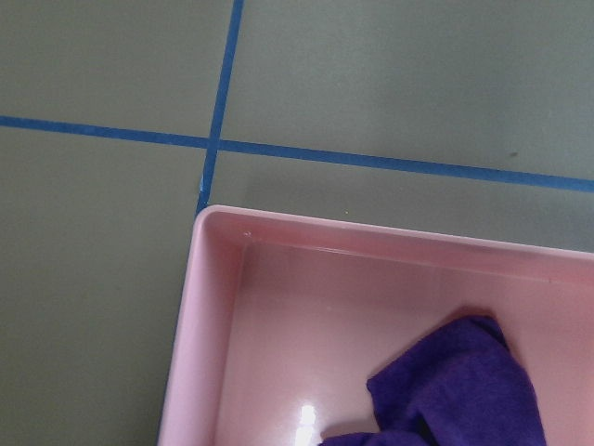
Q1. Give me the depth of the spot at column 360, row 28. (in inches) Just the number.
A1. 15.5

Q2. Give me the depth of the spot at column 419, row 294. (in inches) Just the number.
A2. 13.8

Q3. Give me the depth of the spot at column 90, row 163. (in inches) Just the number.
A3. 15.7

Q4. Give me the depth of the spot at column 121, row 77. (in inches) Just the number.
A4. 16.1

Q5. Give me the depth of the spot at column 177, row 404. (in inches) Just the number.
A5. 10.7

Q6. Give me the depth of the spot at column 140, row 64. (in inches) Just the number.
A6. 16.1

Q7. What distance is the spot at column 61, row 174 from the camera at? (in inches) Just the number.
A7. 15.7

